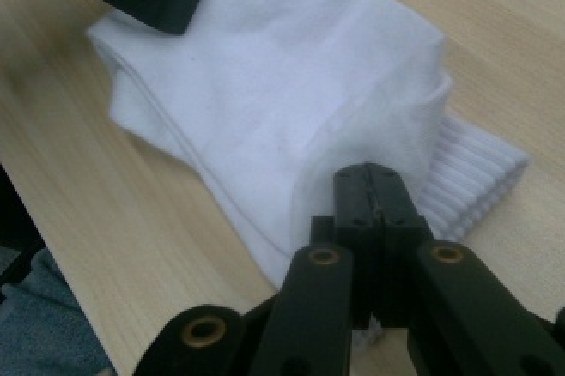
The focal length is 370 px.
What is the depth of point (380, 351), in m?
0.099
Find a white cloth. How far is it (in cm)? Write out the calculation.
Position in the image: (296, 90)
Endpoints: (213, 193), (403, 7)
Size in pixels = sqrt((403 - 213)**2 + (193 - 7)**2) = 266 px
Real size ~ 8.4 cm
Distance from the camera = focal length * real size / size in pixels = 370 * 8.4 / 266 = 11.7 cm
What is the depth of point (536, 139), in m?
0.121
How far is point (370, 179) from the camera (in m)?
0.089
